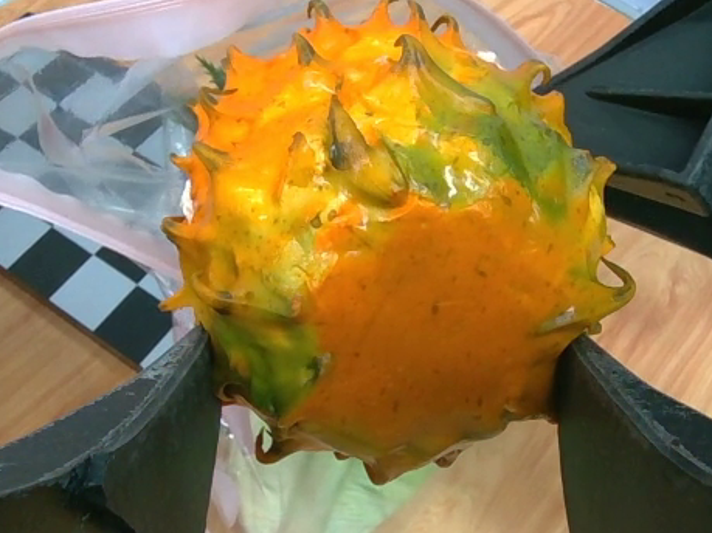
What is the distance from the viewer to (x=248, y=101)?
128 mm

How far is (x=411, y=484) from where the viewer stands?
373mm

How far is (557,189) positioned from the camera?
0.388 ft

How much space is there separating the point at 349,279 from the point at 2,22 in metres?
0.573

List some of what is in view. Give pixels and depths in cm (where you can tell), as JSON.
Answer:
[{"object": "spiky orange pumpkin-like fruit", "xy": [400, 230], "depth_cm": 10.8}, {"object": "clear zip-top bag", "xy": [45, 121]}]

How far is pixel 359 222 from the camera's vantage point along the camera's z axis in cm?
10.8

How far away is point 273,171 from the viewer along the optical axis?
0.116 meters

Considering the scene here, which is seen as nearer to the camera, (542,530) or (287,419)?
(287,419)

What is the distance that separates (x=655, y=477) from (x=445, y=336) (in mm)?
41

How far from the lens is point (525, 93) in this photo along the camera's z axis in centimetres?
12.7

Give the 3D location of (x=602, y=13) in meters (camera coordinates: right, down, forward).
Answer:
(0.208, -0.214, 0.549)

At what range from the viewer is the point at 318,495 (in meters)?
0.373

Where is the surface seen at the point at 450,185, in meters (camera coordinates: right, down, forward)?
(0.016, -0.013, 0.110)

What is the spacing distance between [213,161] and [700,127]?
122mm

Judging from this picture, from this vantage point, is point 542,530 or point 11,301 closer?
point 542,530

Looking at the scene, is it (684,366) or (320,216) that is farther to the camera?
(684,366)

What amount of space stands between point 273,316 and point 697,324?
378 mm

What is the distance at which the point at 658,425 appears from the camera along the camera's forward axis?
9.1 centimetres
